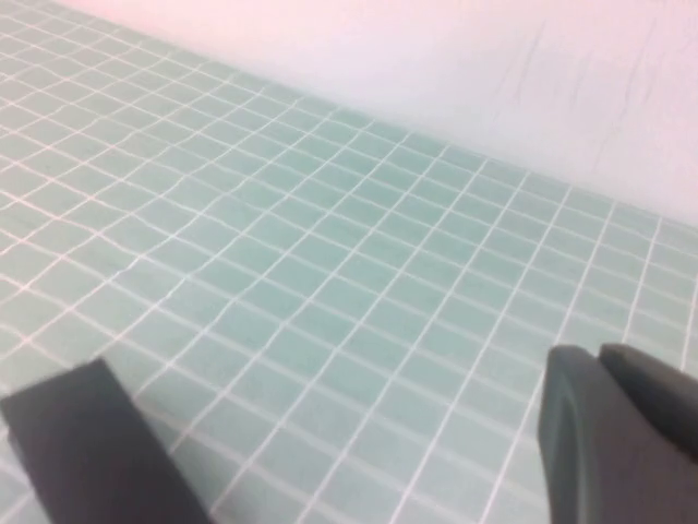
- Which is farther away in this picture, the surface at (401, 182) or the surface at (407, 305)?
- the surface at (401, 182)
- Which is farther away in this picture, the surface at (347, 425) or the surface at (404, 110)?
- the surface at (404, 110)
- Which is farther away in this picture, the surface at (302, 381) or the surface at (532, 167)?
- the surface at (532, 167)
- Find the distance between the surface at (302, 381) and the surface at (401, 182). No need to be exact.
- 31 cm
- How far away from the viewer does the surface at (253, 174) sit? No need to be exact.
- 71 cm
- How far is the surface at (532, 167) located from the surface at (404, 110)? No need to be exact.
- 17 cm
